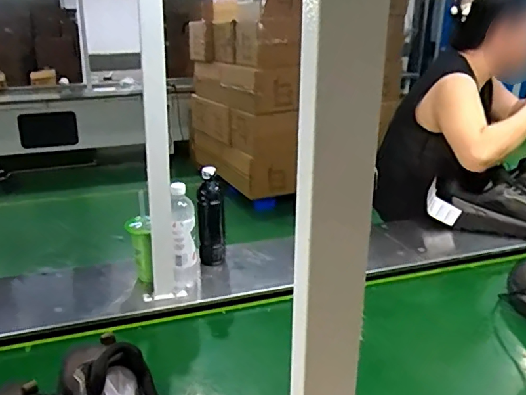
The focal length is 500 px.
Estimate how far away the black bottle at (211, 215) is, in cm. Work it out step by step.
Edge pixels: (209, 166), (212, 266)
Real span: about 22.7 cm
Span in pixels = sqrt((212 - 209)^2 + (266 - 166)^2) = 100 px
Depth = focal length * real span / span in pixels = 500 * 22.7 / 100 = 113.5 cm
